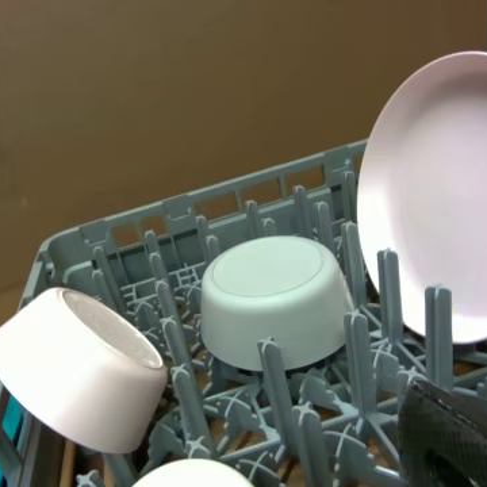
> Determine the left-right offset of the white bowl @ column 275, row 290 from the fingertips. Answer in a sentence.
To line the gripper up with the white bowl @ column 275, row 290, it needs to move 5.5 cm to the right.
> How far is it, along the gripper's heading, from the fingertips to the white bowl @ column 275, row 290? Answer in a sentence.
Along the gripper's pointing direction, the white bowl @ column 275, row 290 lies ahead of the fingertips by 17.4 cm.
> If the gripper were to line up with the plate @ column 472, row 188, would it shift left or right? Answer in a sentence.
The side of the gripper that the plate @ column 472, row 188 is on is the right.
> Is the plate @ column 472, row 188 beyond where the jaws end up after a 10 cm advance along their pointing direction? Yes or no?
Yes.
